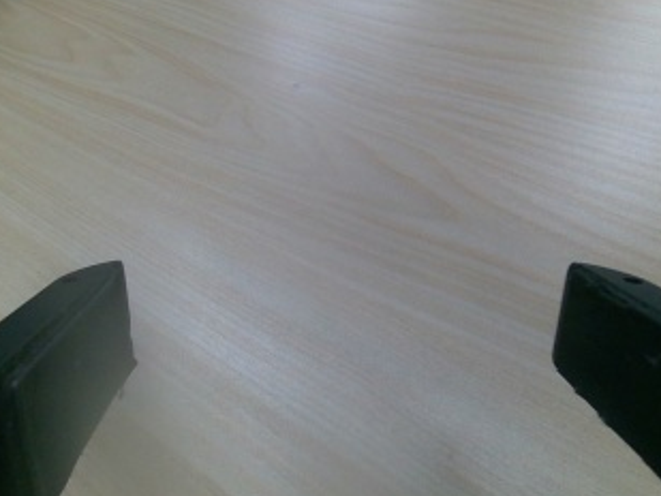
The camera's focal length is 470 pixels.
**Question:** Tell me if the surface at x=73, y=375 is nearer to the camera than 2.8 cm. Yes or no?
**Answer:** No.

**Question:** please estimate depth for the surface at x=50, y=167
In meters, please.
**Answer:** Looks like 0.217 m.

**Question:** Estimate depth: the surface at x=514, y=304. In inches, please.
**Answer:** 6.7 in, roughly.

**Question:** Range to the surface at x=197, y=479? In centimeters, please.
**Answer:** It's roughly 14.1 cm from the lens.

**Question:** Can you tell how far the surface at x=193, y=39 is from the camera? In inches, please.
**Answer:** About 10.7 in from the camera.

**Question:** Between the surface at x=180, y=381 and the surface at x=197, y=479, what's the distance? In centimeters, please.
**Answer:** roughly 3.3 cm

